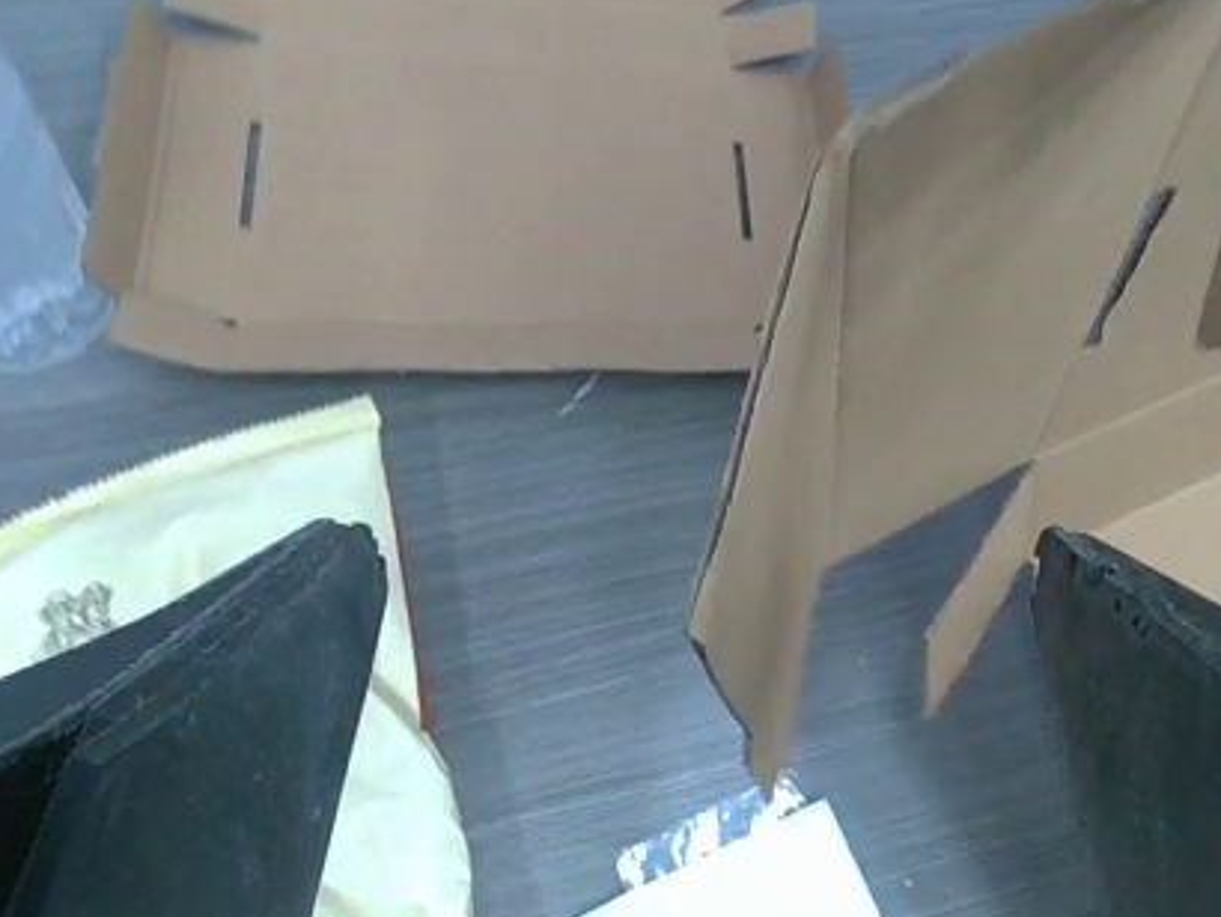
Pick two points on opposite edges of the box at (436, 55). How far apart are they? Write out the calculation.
Physical size ≈ 28.9 cm
Opposite edges: (132, 15), (840, 110)
Size in the image = √((840 - 132)² + (110 - 15)²) = 714 px
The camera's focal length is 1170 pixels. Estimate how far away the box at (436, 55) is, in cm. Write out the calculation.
Distance from the camera = focal length · physical size / size in the image = 1170 · 28.9 / 714 = 47.4 cm
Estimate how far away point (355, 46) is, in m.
0.48
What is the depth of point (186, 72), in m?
0.46
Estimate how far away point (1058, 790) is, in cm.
43.0
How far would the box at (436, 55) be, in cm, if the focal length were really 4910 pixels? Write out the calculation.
Distance from the camera = focal length · physical size / size in the image = 4910 · 28.9 / 714 = 198.7 cm
